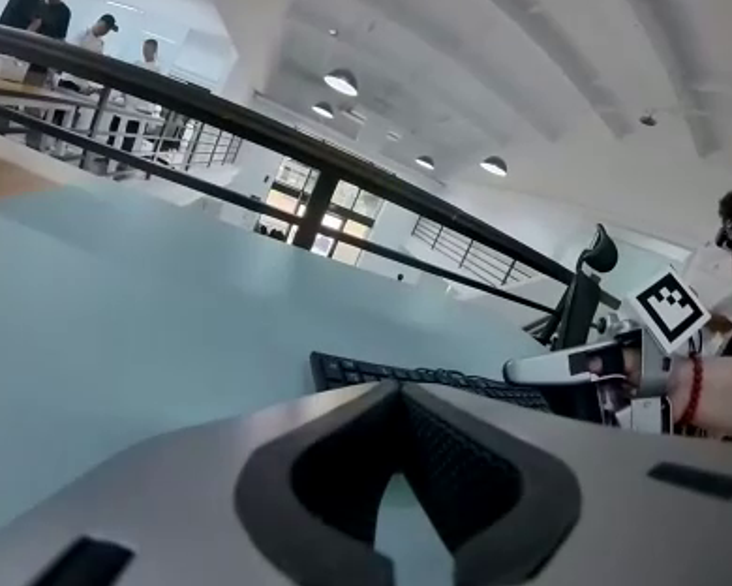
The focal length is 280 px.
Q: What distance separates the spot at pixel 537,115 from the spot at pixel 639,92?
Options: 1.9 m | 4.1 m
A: 1.9 m
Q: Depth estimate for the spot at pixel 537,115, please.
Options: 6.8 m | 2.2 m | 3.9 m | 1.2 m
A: 3.9 m
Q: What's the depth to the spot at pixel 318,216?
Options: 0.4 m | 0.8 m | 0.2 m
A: 0.8 m
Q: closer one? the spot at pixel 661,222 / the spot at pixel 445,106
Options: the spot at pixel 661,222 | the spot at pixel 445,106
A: the spot at pixel 661,222
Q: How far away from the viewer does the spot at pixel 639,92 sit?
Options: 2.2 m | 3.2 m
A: 2.2 m
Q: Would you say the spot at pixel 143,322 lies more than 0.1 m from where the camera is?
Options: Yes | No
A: Yes
